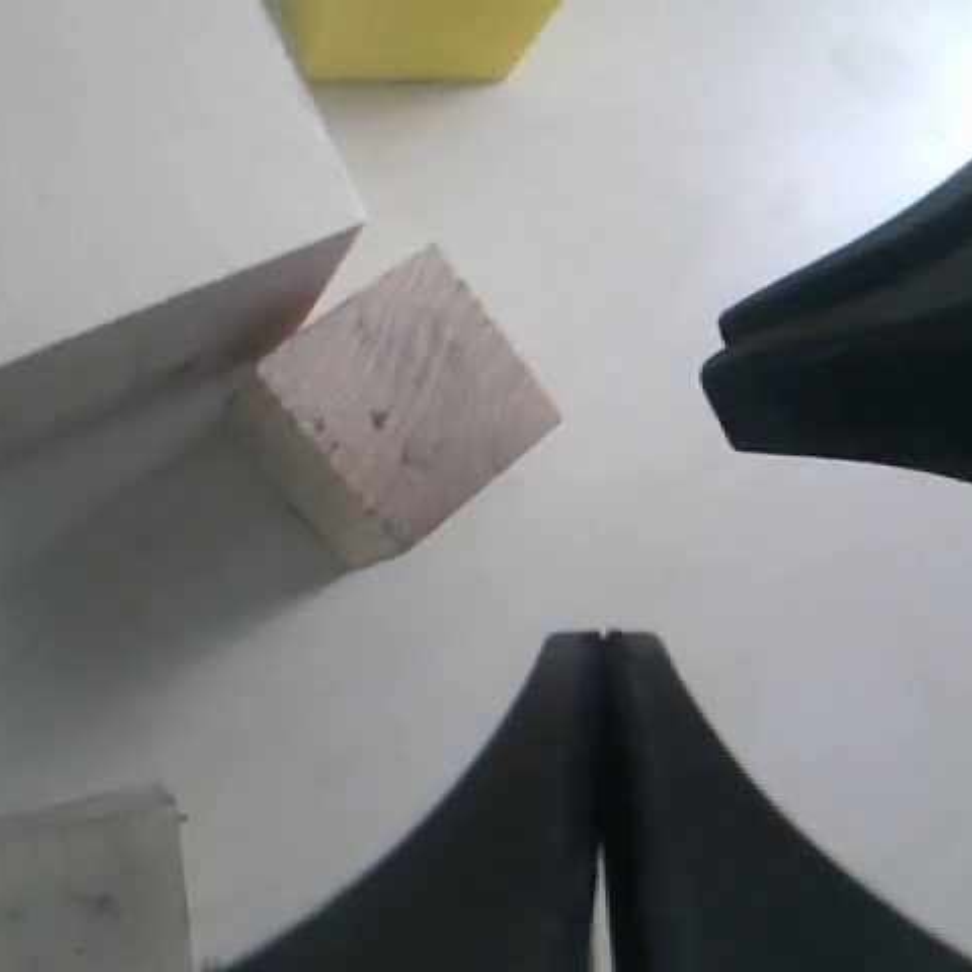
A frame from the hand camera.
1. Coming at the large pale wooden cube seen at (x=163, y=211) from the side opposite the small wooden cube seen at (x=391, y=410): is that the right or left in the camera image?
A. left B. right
A
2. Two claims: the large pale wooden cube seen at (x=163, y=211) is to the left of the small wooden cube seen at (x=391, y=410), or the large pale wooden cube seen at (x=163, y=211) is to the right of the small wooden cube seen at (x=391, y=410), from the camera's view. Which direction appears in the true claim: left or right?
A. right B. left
B
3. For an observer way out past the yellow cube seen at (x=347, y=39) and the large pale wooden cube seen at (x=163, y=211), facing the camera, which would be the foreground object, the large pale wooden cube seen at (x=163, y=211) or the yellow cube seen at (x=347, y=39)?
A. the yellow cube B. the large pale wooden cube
A
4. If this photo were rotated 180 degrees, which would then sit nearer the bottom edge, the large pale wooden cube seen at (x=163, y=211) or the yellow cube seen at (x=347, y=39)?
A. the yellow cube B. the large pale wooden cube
A
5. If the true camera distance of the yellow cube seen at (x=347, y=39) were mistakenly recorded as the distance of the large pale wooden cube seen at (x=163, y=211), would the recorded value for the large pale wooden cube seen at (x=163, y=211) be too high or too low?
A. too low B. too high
B
